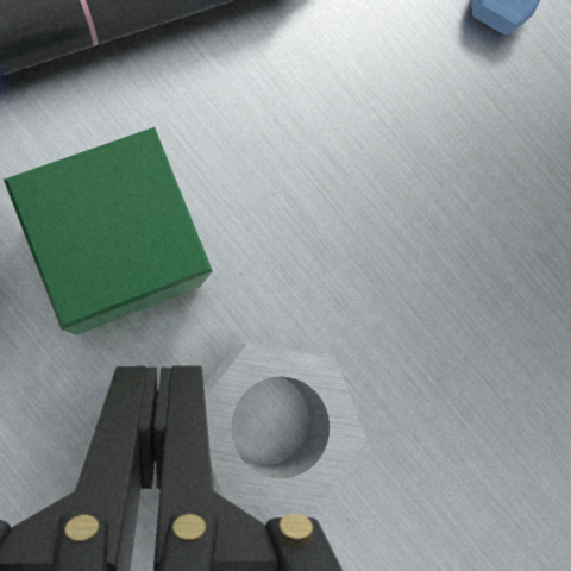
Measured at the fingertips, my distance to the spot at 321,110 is 102 mm.
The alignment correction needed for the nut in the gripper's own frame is 39 mm right and 27 mm down.
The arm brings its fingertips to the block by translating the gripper 12 mm left, 29 mm up and 21 mm forward.
